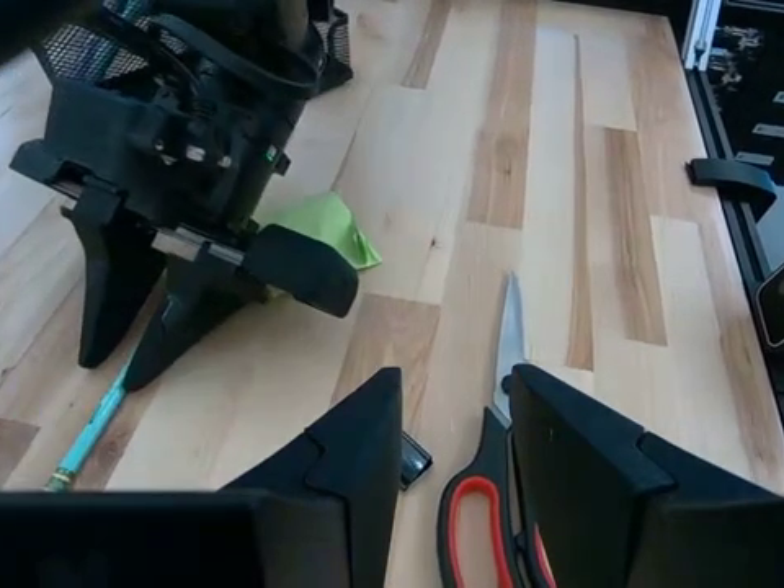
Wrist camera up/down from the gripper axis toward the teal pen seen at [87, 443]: Down
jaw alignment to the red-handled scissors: Right: 2.2 cm / down: 10.5 cm
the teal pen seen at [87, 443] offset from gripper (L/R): Left: 16.3 cm
